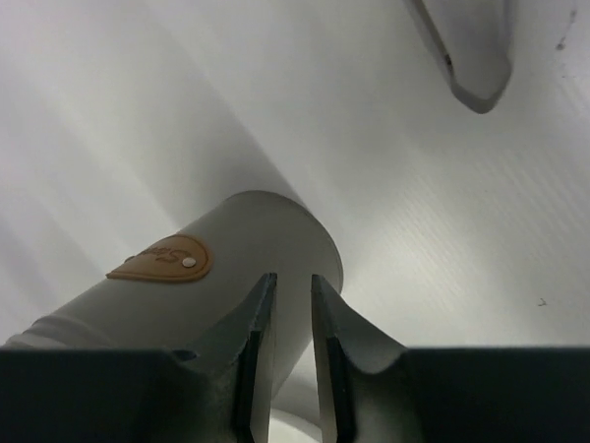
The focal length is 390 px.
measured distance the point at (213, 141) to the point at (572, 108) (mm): 185
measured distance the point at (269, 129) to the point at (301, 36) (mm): 52
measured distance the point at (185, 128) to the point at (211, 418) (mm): 225
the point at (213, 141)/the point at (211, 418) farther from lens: point at (213, 141)
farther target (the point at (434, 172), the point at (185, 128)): point at (185, 128)
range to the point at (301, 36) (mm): 188
